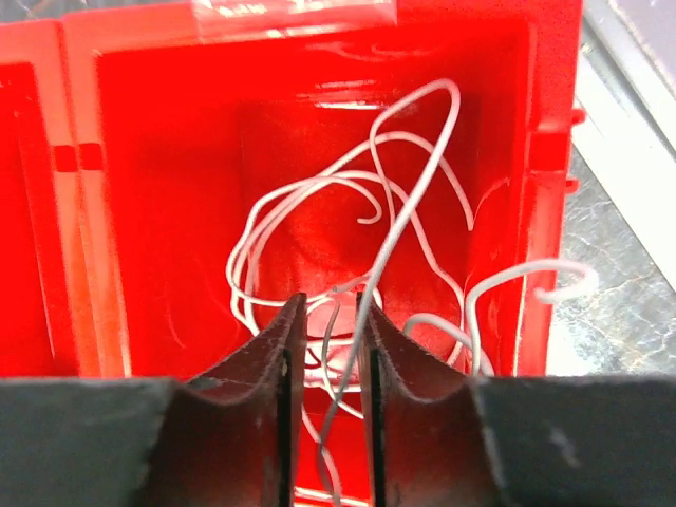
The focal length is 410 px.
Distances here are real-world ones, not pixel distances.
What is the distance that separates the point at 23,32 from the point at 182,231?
6.7 centimetres

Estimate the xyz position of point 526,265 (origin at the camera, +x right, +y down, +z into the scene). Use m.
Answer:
(0.041, 0.003, 0.089)

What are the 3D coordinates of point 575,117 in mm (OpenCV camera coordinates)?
(49, -28, 85)

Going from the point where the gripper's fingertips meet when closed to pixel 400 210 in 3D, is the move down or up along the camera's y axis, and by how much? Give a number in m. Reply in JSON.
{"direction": "up", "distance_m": 0.036}

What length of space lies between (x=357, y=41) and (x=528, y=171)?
0.049 meters

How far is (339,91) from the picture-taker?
0.157 metres

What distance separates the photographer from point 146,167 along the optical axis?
0.399 ft

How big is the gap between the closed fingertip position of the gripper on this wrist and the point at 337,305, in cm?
3.1

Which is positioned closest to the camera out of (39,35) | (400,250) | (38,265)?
(39,35)

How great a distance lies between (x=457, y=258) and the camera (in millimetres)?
164

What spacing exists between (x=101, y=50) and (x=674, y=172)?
0.189 metres

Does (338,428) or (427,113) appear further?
(338,428)

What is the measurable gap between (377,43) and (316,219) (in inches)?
3.39

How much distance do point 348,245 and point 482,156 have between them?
63mm

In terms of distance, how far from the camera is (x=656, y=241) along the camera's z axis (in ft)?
0.499

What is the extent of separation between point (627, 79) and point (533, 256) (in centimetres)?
10.3

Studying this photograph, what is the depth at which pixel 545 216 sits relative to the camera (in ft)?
0.286

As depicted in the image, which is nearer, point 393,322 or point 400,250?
point 393,322

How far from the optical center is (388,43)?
0.099 metres

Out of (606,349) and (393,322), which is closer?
(393,322)

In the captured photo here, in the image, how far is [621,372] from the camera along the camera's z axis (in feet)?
0.536

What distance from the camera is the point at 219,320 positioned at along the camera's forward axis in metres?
0.168

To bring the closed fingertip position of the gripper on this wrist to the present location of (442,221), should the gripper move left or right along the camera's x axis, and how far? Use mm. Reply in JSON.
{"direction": "right", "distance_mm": 44}

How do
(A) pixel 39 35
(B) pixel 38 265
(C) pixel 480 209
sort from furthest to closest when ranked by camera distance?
(B) pixel 38 265, (C) pixel 480 209, (A) pixel 39 35

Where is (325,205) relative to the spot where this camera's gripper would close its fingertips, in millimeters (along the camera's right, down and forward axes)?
(-2, -39, 24)

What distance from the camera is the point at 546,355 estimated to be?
9.4 centimetres

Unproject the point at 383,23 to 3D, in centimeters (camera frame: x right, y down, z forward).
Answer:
(1.0, -4.8, 8.6)
